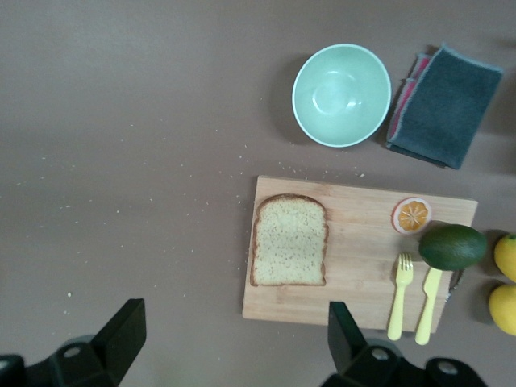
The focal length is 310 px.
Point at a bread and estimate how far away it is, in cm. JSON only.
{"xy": [291, 223], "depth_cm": 44.9}
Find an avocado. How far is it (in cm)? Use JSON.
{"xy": [448, 246], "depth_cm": 41.6}
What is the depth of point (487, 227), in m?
0.481
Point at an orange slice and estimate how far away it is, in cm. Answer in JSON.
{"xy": [413, 213], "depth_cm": 45.6}
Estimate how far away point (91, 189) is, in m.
0.456
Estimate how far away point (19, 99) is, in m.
0.420
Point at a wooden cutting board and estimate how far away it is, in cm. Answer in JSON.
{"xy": [364, 243], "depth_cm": 47.1}
